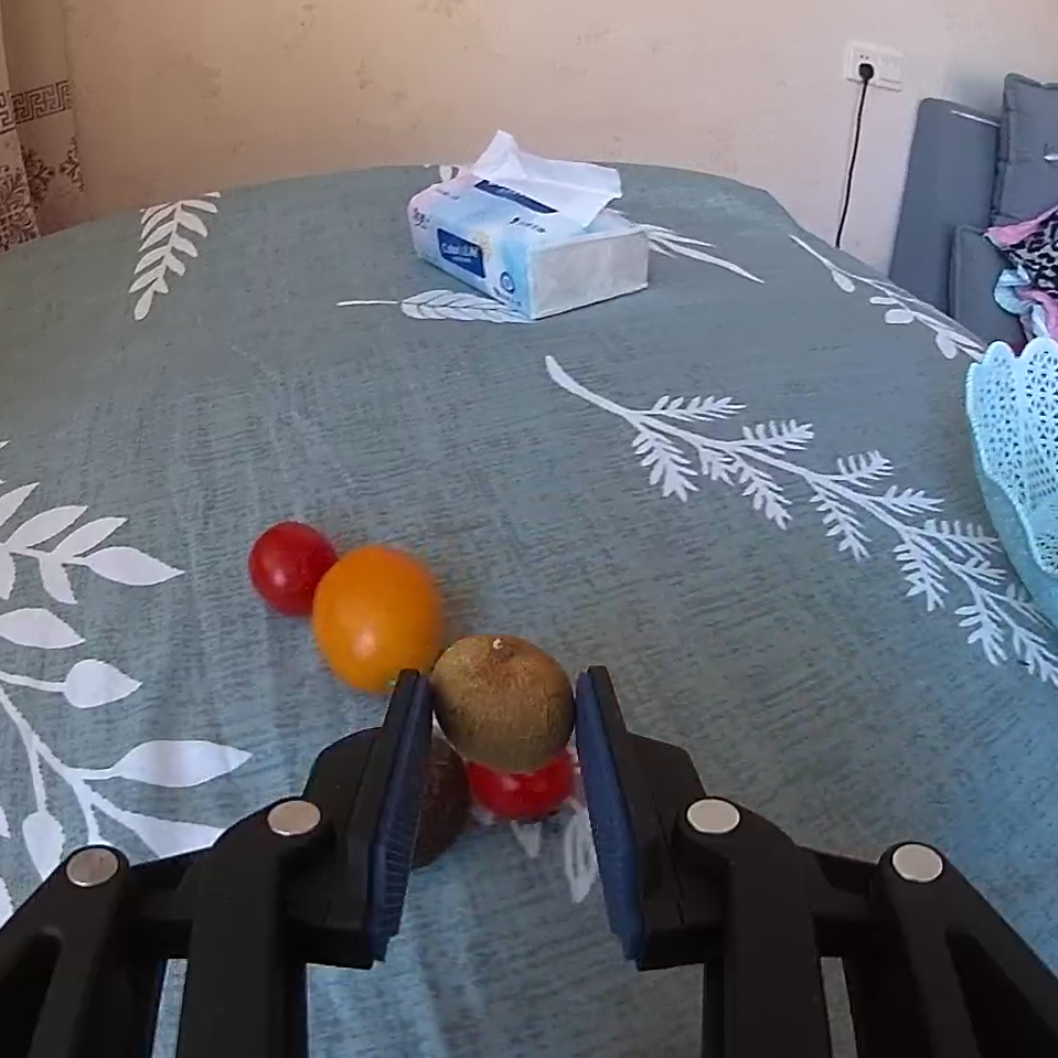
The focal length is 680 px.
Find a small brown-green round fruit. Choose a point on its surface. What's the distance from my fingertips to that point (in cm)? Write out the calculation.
Where the fingertips would meet: at (501, 693), depth ≈ 13.1 cm
Small brown-green round fruit: at (500, 691), depth ≈ 11.5 cm
Ahead = object depth - fingertip depth = 11.5 - 13.1 = -1.6 cm
Right of the fingertips ≈ 0.0 cm
Down from the fingertips ≈ -0.5 cm
Distance = sqrt(ahead^2 + right^2 + down^2) = sqrt((-1.6)^2 + 0.0^2 + (-0.5)^2) = 1.7 cm
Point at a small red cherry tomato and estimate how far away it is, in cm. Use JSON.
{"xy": [512, 795], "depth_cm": 14.9}
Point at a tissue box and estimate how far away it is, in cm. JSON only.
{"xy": [494, 237], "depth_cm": 34.0}
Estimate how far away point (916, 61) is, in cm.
105.6
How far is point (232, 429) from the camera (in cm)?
27.5
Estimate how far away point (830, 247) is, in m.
0.481
